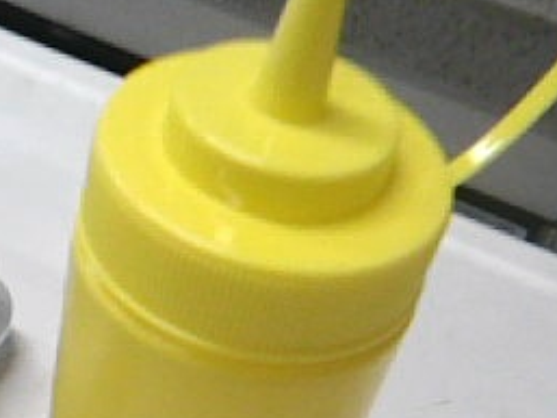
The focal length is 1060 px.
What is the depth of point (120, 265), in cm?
17.0
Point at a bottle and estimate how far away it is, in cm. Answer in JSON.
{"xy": [265, 206], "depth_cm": 16.2}
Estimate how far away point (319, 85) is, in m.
0.166
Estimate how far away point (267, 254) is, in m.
0.159
